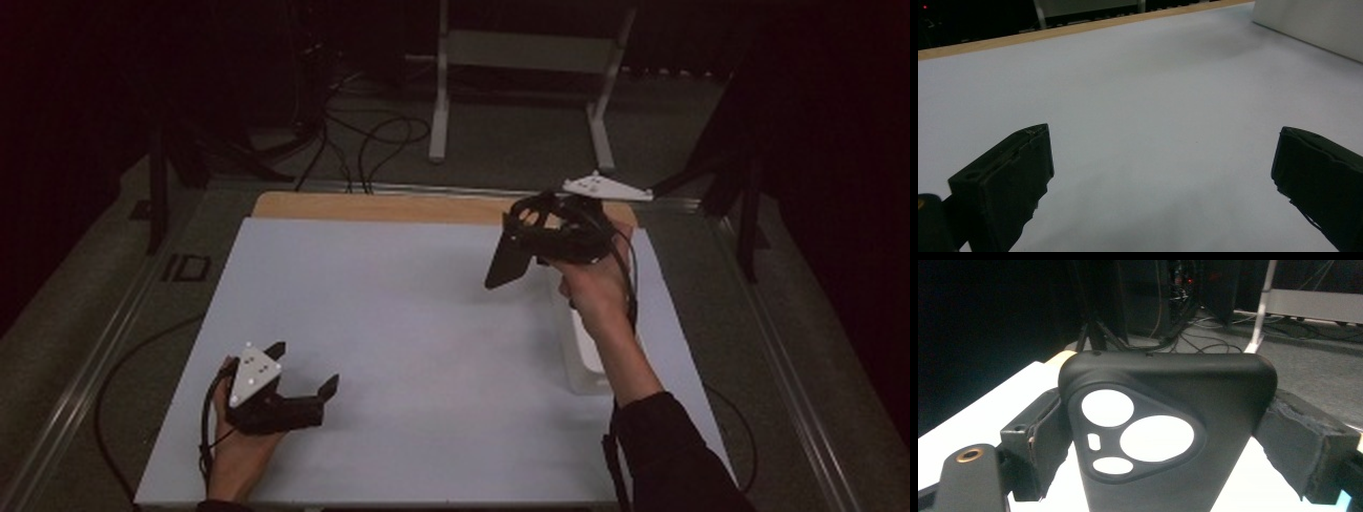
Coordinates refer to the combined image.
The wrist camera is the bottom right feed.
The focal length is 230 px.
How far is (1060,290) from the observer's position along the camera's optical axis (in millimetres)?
1363

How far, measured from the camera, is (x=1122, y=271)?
137.2 centimetres

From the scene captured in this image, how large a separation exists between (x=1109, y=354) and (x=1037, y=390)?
0.473 metres

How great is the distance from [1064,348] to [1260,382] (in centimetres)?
157.8

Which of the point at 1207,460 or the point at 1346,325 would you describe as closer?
the point at 1207,460

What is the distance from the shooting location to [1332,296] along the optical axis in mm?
1211

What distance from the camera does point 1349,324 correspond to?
1657 mm

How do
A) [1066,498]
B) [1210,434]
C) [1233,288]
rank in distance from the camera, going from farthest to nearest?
1. [1233,288]
2. [1066,498]
3. [1210,434]

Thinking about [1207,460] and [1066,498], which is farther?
[1066,498]

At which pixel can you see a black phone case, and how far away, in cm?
[1165,428], 8.4 cm

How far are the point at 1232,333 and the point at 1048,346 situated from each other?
1.339 meters

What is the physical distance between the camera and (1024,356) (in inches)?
48.96

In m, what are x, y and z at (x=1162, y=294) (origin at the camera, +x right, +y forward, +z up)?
(0.138, 1.429, 0.573)

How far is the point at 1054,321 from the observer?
139.4cm

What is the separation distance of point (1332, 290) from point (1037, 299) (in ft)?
5.824

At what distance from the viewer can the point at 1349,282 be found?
4.463ft

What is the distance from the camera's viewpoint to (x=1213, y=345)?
166.7cm

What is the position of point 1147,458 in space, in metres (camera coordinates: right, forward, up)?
(0.003, 0.093, -0.030)
